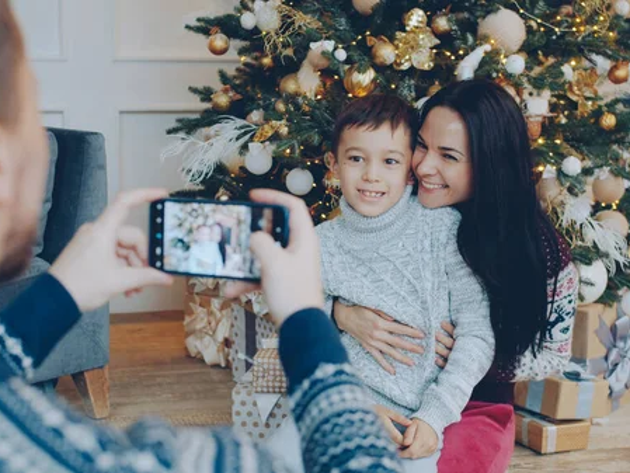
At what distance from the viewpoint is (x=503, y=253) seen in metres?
1.63

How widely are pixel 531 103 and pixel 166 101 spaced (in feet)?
5.59

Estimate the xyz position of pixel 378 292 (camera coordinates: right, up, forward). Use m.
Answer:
(0.12, -0.11, 1.67)

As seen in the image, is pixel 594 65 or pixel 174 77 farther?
pixel 174 77

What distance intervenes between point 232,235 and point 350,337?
809mm

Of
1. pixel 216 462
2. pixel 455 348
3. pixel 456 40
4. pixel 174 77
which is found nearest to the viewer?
pixel 216 462

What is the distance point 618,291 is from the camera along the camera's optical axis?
99.0 inches

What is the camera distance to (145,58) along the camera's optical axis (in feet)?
11.3

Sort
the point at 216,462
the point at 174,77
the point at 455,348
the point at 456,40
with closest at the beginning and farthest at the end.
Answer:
the point at 216,462
the point at 455,348
the point at 456,40
the point at 174,77

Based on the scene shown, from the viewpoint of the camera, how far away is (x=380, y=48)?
7.55 ft

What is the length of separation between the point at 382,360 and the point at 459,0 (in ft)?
3.98

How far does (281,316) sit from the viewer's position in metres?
0.74

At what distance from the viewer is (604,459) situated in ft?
7.30

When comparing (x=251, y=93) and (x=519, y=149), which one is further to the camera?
(x=251, y=93)

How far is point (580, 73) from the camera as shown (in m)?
2.48

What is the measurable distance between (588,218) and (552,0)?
2.83 feet

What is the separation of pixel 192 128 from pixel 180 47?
0.94 metres

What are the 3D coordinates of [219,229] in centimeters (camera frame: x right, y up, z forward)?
(-10, 1, 94)

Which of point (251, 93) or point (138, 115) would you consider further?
point (138, 115)

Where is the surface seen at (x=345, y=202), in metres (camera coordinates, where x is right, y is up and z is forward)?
(0.06, 0.07, 1.73)

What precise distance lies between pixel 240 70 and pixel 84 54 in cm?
94

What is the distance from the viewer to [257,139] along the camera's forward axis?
2.40 m

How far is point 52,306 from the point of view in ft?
2.70
